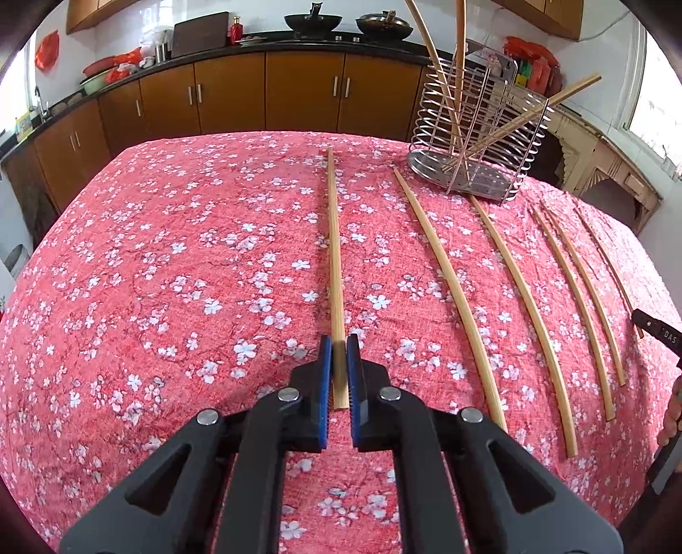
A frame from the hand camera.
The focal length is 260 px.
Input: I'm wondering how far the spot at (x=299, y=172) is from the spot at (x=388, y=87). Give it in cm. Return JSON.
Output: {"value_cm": 113.5}
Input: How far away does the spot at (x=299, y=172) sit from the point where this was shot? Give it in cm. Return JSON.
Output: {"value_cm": 23.1}
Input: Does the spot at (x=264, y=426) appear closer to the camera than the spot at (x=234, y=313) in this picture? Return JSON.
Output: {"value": true}
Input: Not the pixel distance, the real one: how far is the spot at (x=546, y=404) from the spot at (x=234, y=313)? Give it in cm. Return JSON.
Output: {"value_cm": 19.3}
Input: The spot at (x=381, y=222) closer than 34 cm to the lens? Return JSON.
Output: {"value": true}
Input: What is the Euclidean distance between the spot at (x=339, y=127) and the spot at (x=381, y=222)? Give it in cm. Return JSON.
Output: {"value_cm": 120.5}
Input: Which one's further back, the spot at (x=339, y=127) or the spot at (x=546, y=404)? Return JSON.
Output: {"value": "spot at (x=339, y=127)"}
